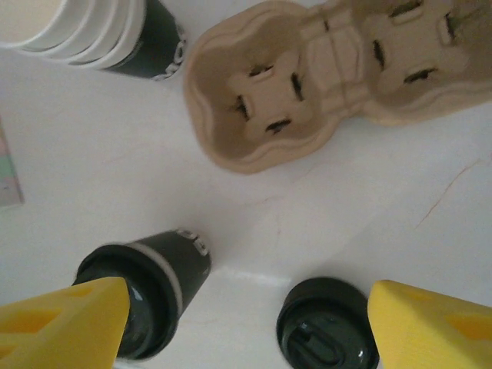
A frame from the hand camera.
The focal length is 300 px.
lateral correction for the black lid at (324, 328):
Right.
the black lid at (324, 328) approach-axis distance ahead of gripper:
10.1 centimeters.
